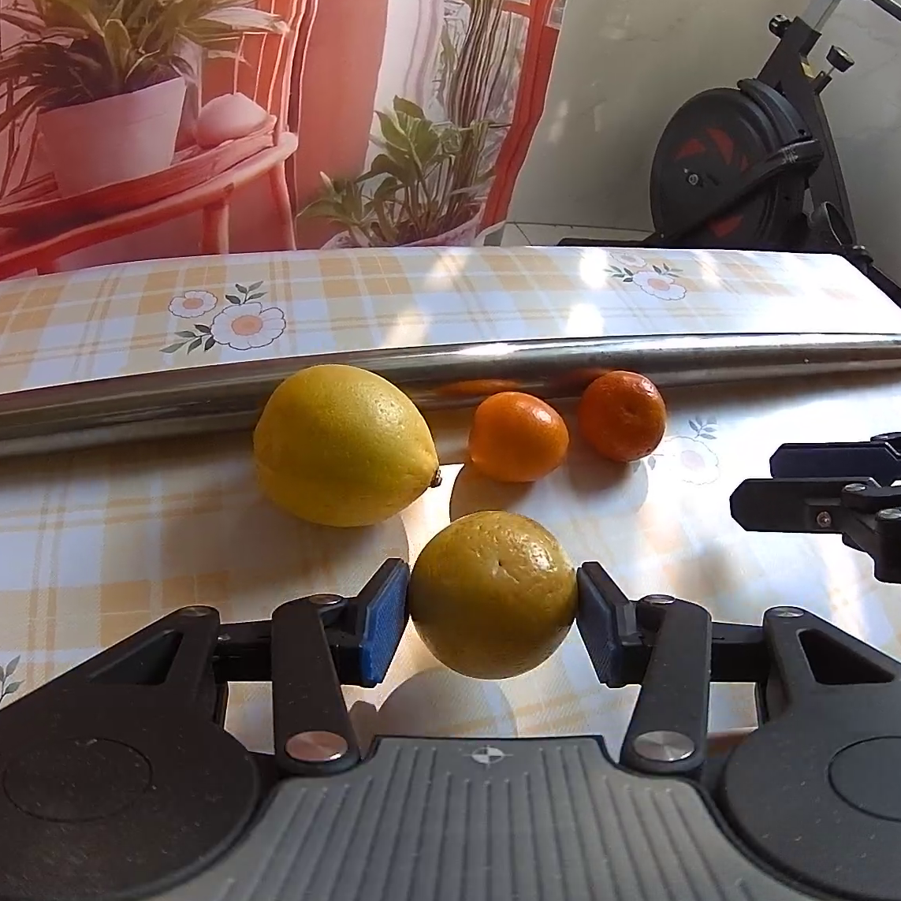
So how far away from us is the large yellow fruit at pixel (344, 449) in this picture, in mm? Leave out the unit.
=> 178
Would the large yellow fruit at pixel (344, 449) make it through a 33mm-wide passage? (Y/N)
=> N.
